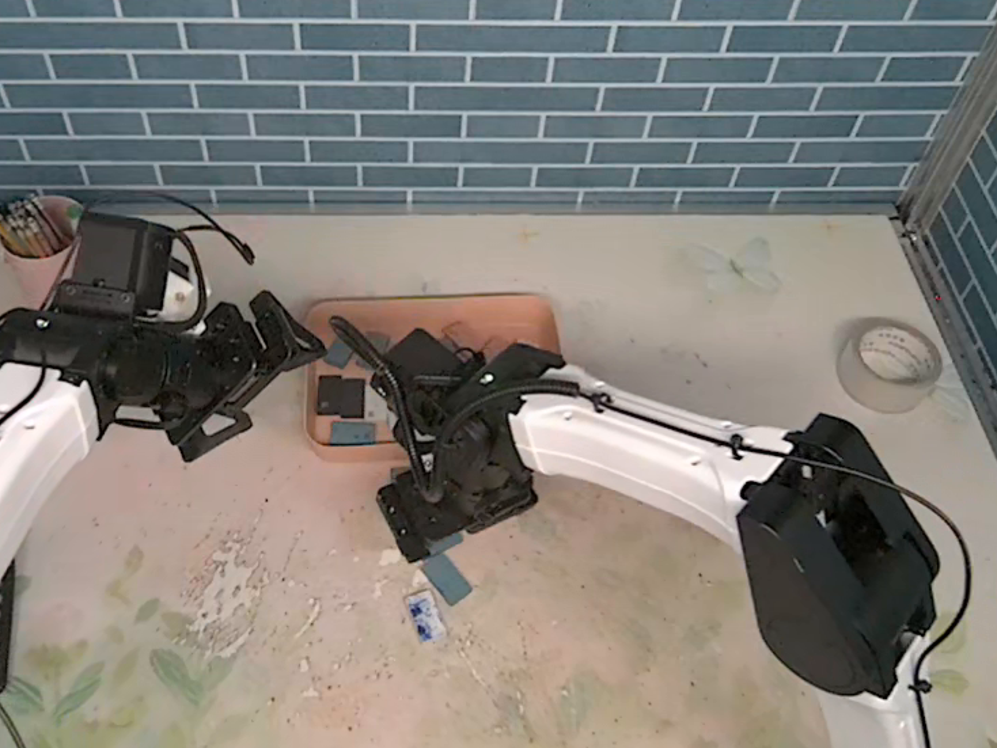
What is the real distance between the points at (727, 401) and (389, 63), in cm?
51.8
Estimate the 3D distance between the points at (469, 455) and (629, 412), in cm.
13.1
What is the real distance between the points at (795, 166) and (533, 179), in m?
0.321
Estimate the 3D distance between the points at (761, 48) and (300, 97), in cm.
51.4
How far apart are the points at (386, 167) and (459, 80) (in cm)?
16.0
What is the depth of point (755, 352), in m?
1.095
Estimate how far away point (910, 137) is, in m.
1.196
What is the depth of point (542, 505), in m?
0.984
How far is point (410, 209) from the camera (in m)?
1.271
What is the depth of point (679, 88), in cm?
112.5
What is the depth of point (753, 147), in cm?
120.0
